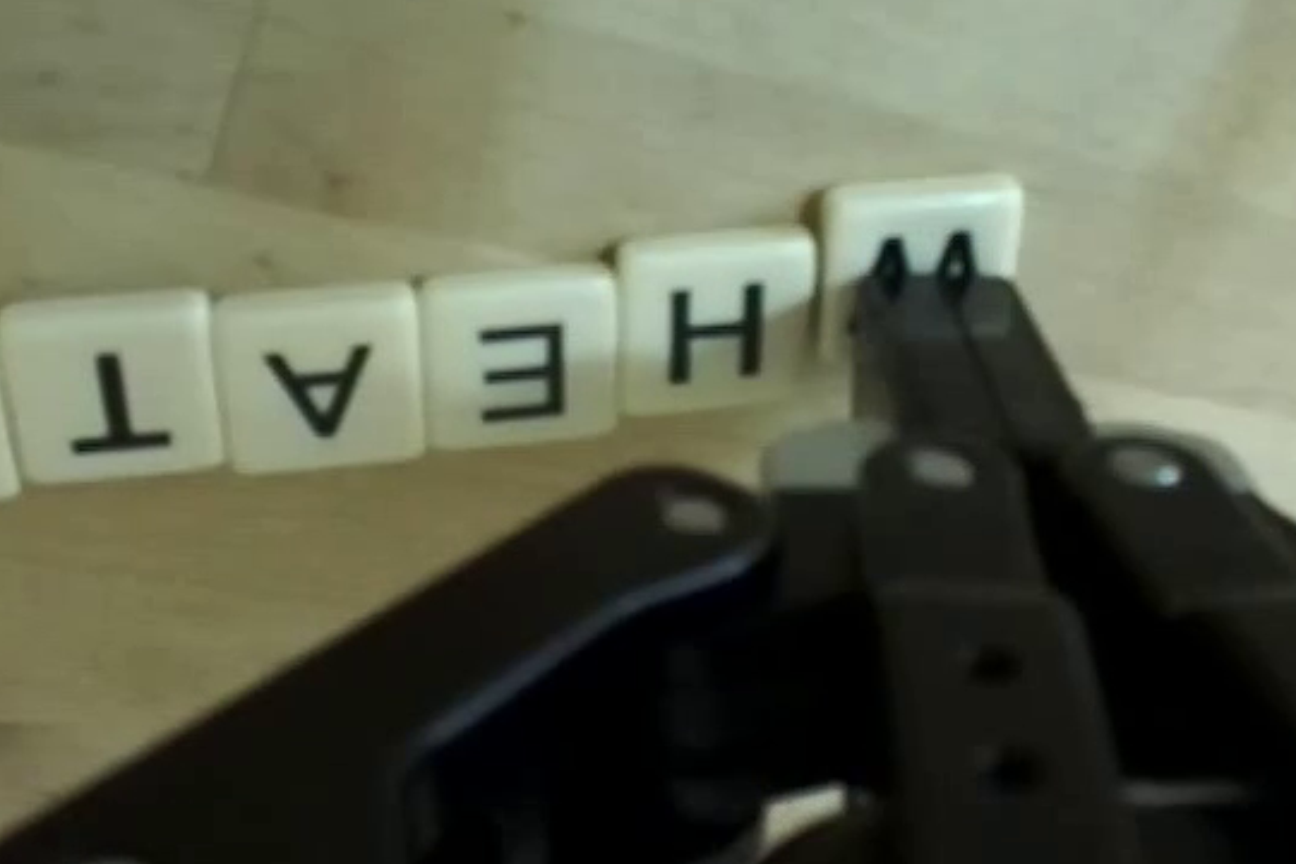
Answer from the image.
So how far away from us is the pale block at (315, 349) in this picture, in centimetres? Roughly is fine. 16 centimetres.
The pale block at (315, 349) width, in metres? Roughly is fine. 0.02 metres.
